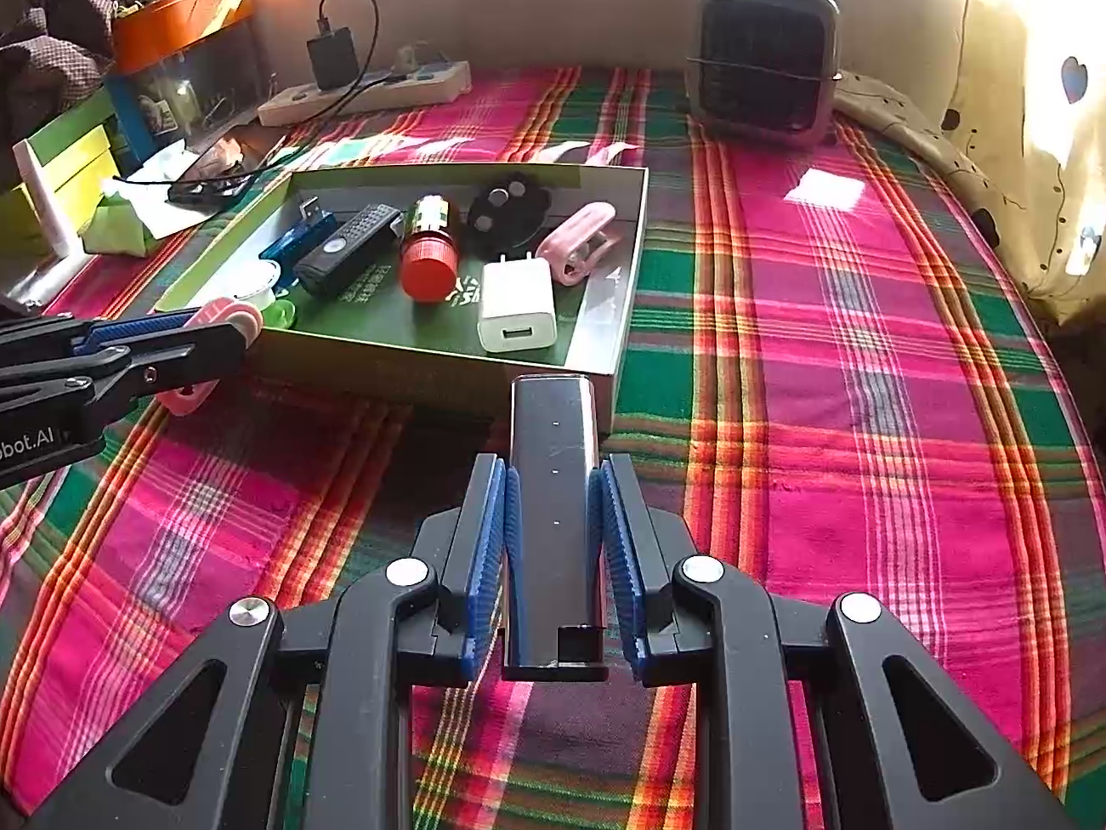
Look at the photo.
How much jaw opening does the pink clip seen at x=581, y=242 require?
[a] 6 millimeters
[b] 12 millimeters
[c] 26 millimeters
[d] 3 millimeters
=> [c] 26 millimeters
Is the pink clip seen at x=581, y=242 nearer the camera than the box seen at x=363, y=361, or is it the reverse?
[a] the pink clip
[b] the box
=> [b] the box
